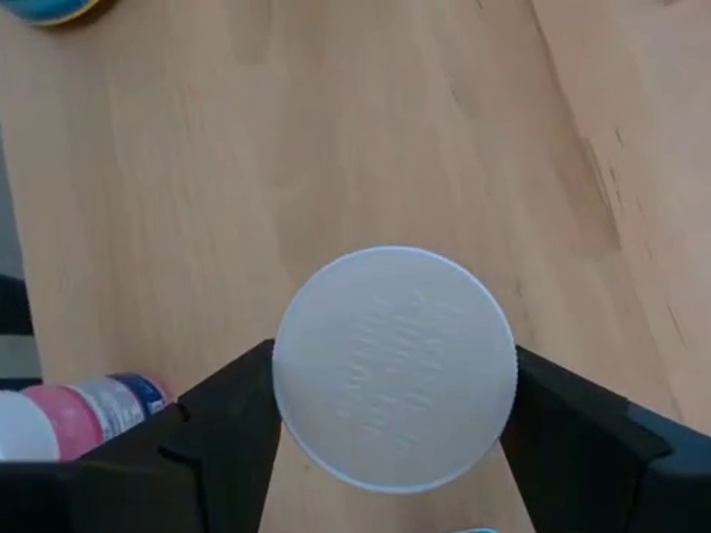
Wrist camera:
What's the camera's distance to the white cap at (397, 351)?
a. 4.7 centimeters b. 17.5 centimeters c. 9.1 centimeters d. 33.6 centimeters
c. 9.1 centimeters
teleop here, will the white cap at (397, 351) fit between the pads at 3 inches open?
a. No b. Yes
b. Yes
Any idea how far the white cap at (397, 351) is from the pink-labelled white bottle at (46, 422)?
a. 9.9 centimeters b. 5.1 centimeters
a. 9.9 centimeters
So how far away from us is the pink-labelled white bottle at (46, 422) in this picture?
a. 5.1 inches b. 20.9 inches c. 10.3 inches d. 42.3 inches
a. 5.1 inches
